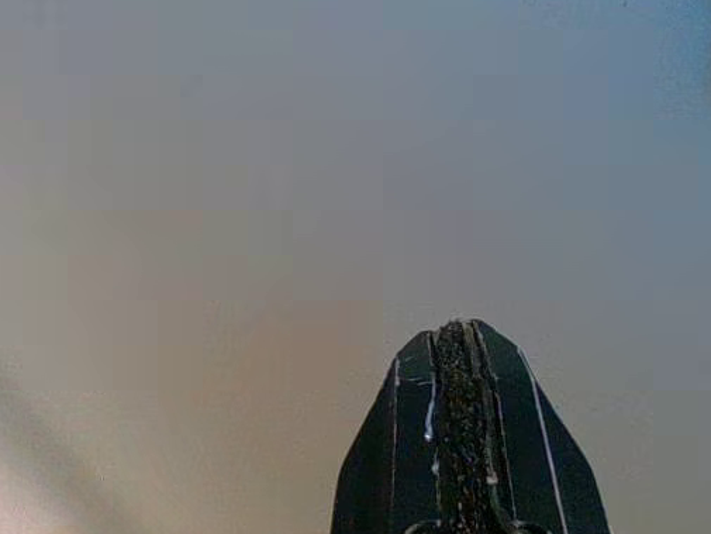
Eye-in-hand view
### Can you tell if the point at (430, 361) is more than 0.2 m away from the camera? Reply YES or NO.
NO

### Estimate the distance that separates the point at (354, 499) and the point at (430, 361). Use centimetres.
I'd say 2.3 cm.

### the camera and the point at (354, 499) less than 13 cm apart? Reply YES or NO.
YES

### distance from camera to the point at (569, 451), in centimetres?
Looks like 7.0 cm.

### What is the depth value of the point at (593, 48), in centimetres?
The camera is 18.7 cm from the point at (593, 48).

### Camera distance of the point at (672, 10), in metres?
Close to 0.172 m.

